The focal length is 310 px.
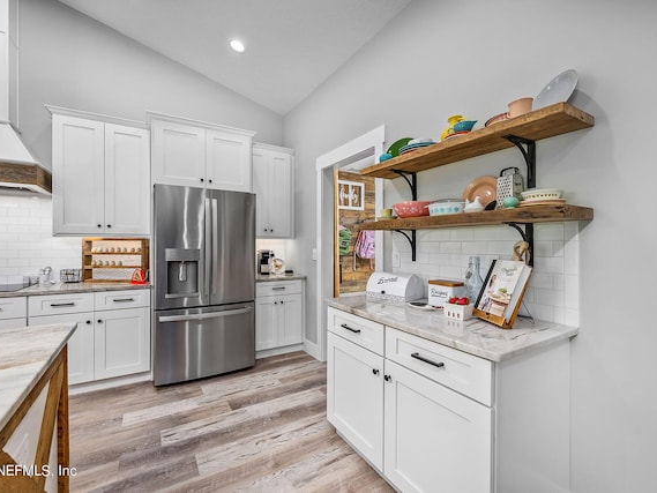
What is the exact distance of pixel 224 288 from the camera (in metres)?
2.94

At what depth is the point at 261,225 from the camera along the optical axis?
353 cm

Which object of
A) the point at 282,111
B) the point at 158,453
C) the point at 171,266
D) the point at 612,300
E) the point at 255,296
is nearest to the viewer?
the point at 612,300

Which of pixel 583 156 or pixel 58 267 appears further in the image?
pixel 58 267

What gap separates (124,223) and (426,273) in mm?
2692

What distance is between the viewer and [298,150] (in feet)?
12.3

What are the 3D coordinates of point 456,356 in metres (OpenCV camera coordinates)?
(0.49, 0.42, 1.23)

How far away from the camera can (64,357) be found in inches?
50.6

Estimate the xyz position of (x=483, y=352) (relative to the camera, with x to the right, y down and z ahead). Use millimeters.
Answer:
(535, 369, 1112)

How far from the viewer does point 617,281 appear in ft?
4.21

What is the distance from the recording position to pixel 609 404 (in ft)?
4.29

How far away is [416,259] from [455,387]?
1048 millimetres

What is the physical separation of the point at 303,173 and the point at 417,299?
2.18 metres

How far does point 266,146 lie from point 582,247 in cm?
306

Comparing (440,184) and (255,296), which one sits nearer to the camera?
(440,184)

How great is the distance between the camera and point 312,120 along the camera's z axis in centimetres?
348

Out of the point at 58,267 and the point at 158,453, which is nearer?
the point at 158,453

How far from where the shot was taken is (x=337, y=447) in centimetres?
194

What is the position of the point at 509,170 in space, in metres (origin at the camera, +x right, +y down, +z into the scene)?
(0.90, -0.38, 1.60)

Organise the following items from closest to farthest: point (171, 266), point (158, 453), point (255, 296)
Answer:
1. point (158, 453)
2. point (171, 266)
3. point (255, 296)

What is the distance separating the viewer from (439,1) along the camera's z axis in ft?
6.48

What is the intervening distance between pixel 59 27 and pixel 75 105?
75cm

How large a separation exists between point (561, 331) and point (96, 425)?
2.83 metres
